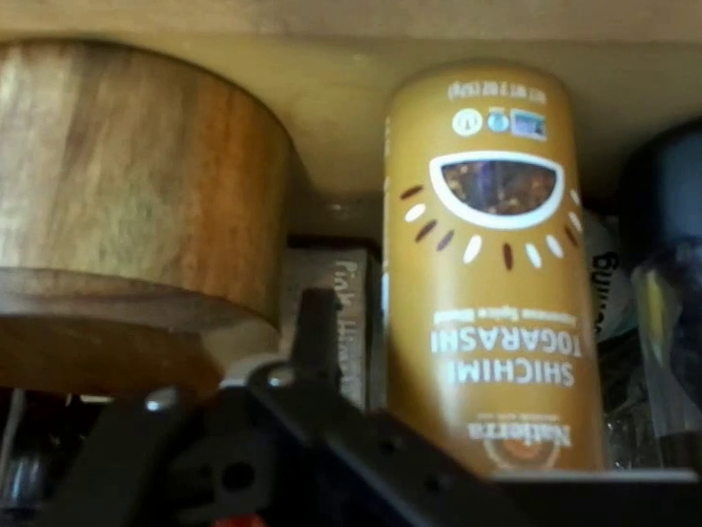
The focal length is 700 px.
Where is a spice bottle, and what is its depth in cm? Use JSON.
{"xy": [485, 278], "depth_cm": 14.7}
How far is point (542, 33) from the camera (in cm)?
14.9
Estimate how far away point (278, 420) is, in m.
0.107
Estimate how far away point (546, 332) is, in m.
0.144
